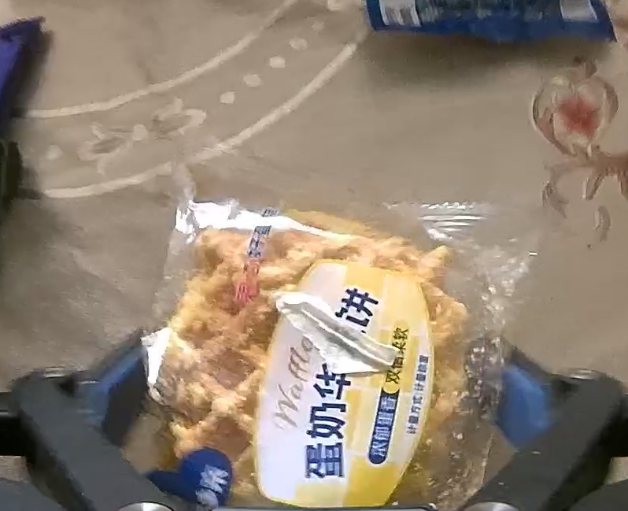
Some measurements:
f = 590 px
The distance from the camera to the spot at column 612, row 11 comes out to 18.5 centimeters.
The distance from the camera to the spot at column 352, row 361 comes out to 10.6 centimeters.
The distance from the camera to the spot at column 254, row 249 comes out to 12.2 centimeters.
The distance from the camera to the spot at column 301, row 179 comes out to 16.8 centimeters.
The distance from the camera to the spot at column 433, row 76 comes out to 17.8 centimeters.
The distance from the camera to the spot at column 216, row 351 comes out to 11.4 centimeters.
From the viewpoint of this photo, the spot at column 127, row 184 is 16.9 centimeters away.
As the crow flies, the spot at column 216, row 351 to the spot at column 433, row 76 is 11.4 centimeters.
